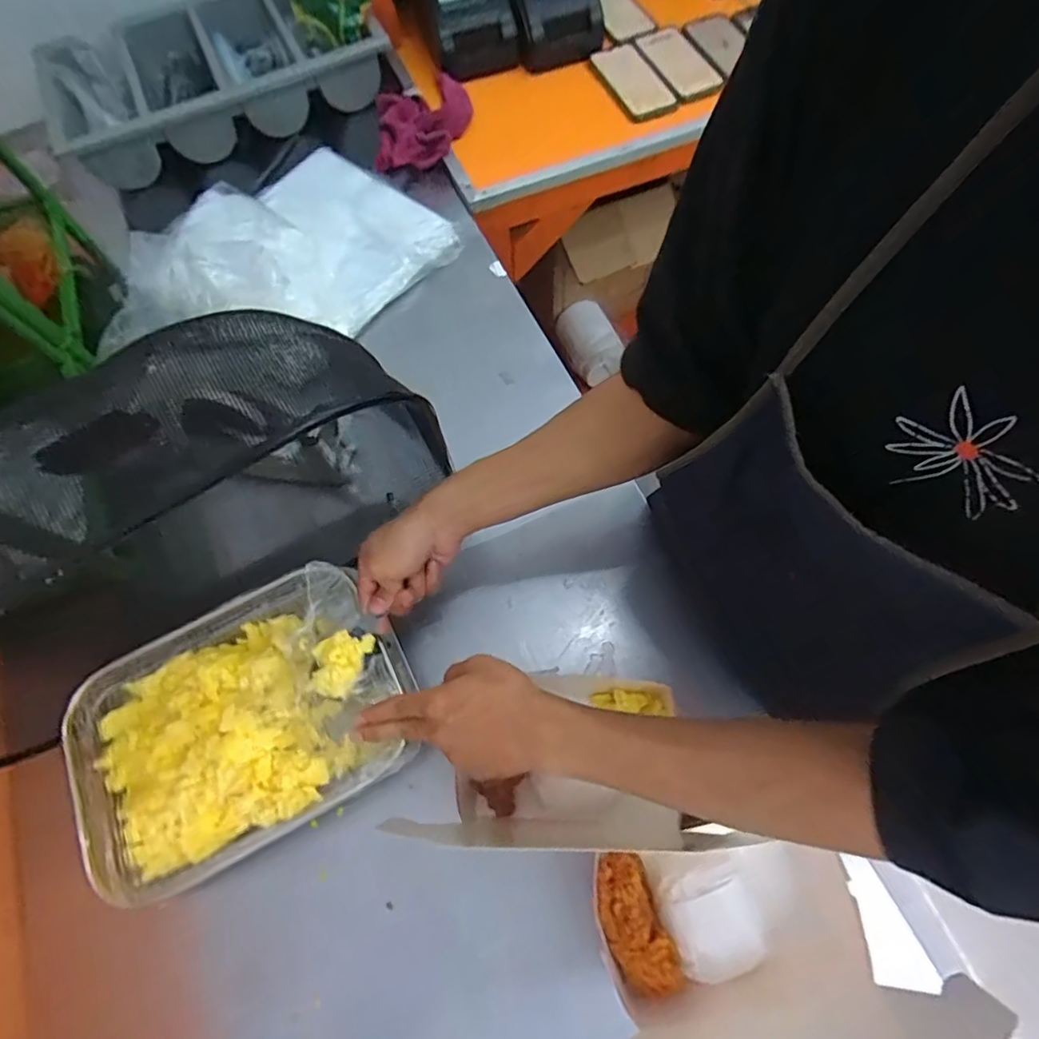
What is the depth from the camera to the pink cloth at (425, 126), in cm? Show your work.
Edge pixels: (440, 73), (440, 161)
Actual span across the view ≈ 13.1 cm
Span in the image = 161 - 73 = 88 px
Focal length ≈ 560 px
Depth = focal length * actual span / span in the image = 560 * 13.1 / 88 = 83.4 cm
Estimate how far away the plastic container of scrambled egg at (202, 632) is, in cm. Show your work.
Edge pixels: (73, 817), (397, 636)
Actual span across the view ≈ 33.7 cm
Span in the image = sqrt((397 - 73)^2 + (817 - 636)^2) = 371 px
Depth = focal length * actual span / span in the image = 560 * 33.7 / 371 = 50.9 cm
